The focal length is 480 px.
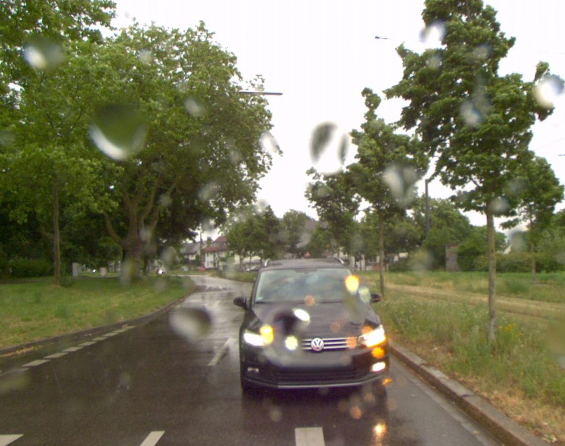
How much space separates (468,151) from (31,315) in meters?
12.4

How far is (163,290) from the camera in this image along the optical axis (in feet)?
89.1

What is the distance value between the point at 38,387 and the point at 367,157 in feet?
33.7

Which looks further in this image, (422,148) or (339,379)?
(422,148)

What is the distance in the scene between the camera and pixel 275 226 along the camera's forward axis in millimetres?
40895

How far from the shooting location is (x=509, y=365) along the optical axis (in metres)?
6.29

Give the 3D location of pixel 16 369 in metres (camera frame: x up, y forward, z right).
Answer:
(-2.60, 8.34, -4.69)

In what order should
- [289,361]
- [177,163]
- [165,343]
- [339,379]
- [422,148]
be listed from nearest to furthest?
[339,379], [289,361], [422,148], [165,343], [177,163]

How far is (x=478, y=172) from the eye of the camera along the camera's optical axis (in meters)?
6.79

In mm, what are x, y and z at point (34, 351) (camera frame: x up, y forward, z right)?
(-2645, 9640, -5023)

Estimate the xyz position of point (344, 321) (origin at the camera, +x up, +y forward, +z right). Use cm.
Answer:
(-114, 541, 72)

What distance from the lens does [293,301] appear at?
26.5 feet

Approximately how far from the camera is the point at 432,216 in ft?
206

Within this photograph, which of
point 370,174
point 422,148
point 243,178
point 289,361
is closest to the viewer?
point 289,361

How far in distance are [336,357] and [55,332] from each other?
9008mm

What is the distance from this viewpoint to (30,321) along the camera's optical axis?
12.5 m

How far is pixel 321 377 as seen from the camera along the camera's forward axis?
16.0 ft

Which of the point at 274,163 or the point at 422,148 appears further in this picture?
the point at 274,163

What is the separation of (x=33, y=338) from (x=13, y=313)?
363cm

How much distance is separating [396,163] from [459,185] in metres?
7.59

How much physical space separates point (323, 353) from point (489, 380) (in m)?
2.18

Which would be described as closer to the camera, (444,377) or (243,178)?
(444,377)

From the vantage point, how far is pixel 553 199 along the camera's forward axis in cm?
2170
